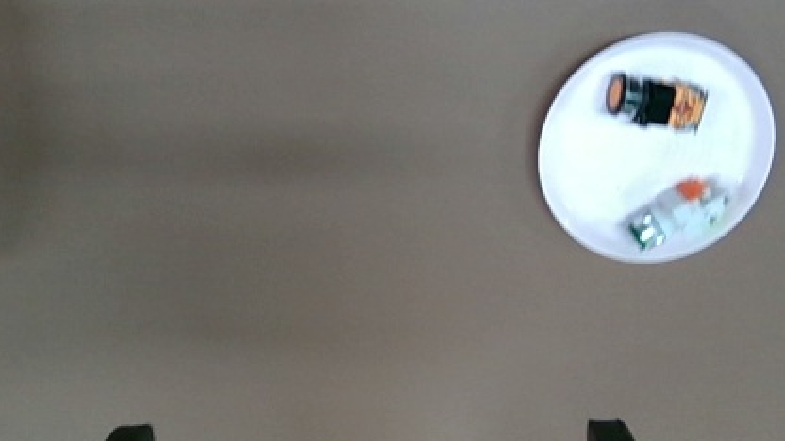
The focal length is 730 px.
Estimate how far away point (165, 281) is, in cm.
61.6
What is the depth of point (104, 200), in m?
0.593
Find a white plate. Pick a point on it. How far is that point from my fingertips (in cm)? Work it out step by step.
Where the fingertips would meet: at (371, 436), depth ≈ 16.4 cm
White plate: at (601, 163), depth ≈ 58.5 cm
Ahead = object depth - fingertip depth = 58.5 - 16.4 = 42.1 cm
Right of the fingertips ≈ 15.6 cm
Down from the fingertips ≈ -6.6 cm
Total distance = √(ahead² + right² + down²) = √(42.1² + 15.6² + (-6.6)²) = 45.4 cm
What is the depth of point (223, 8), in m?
0.548
